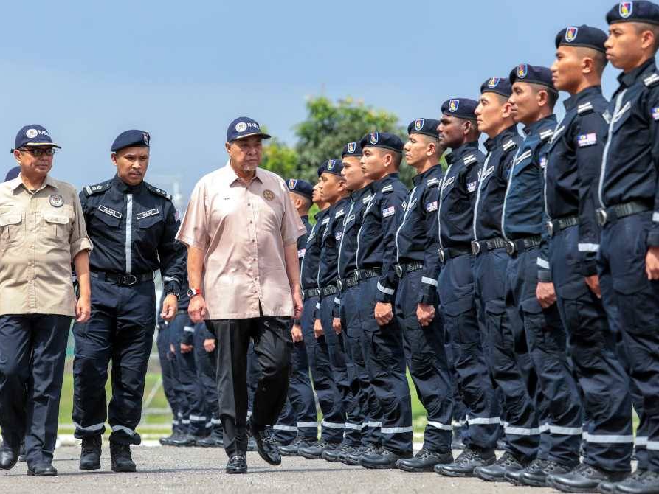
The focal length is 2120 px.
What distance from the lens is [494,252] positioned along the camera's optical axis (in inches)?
597

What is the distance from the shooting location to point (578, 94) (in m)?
13.3

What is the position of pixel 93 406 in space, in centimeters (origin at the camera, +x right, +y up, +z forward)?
(-193, -131, 1737)

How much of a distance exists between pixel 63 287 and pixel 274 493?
4.36 m

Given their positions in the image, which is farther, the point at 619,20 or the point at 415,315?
the point at 415,315

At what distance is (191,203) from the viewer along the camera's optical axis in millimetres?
16216

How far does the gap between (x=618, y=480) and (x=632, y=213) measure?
5.16 ft

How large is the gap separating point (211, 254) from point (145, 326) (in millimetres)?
1468

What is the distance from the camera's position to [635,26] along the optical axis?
39.9 ft

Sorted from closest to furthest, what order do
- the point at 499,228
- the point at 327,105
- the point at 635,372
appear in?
the point at 635,372 → the point at 499,228 → the point at 327,105

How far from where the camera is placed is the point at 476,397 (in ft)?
52.2

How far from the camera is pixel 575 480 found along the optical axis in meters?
12.2

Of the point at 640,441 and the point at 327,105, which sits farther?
the point at 327,105

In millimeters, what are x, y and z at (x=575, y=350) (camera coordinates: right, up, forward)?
(1464, -618, 12620)

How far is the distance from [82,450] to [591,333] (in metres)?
6.24

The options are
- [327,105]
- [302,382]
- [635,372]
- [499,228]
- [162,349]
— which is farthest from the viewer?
[327,105]

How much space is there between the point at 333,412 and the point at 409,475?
21.8 ft

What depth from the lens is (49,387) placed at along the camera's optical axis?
16449mm

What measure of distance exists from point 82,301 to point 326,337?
19.6 feet

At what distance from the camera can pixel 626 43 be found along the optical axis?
1217cm

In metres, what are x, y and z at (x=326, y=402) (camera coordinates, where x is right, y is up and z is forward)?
(-0.03, -1.68, 22.82)

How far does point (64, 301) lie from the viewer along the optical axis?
1658 centimetres

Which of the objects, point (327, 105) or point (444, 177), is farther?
point (327, 105)
